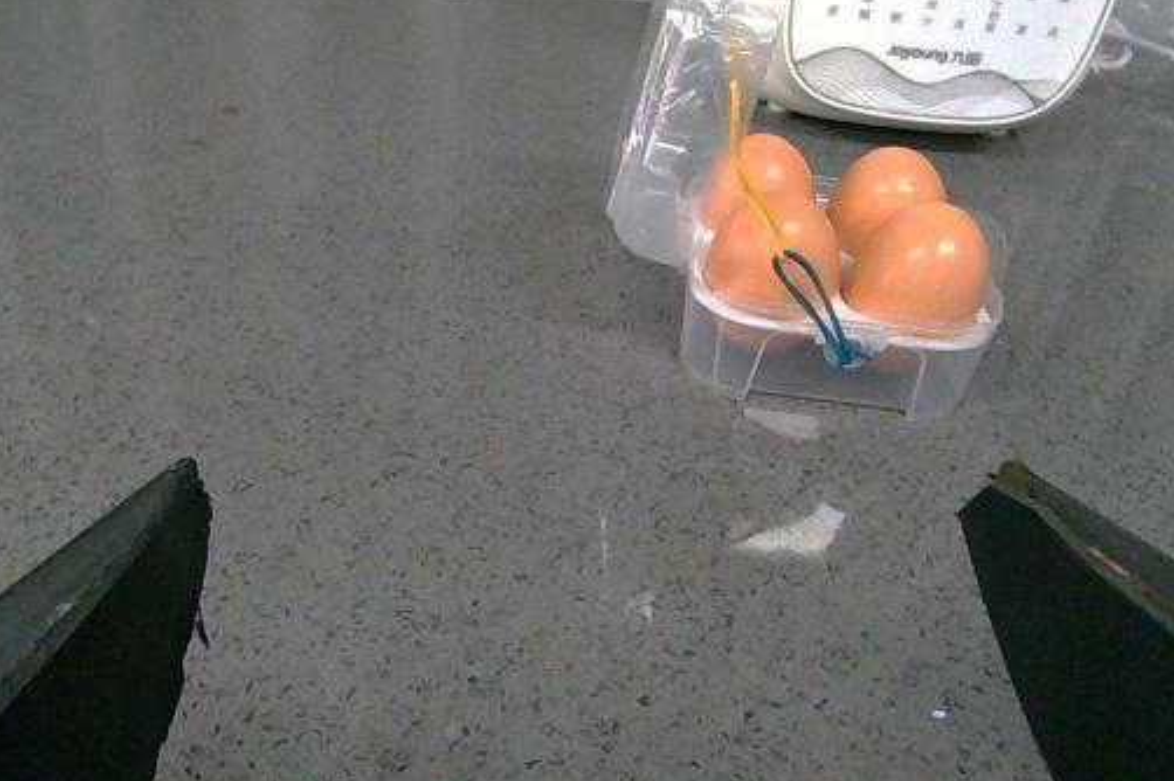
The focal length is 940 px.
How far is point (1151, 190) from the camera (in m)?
0.491
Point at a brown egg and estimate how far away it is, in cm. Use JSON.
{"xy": [917, 274], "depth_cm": 29.2}
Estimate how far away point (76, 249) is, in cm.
37.9
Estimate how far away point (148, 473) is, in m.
0.272
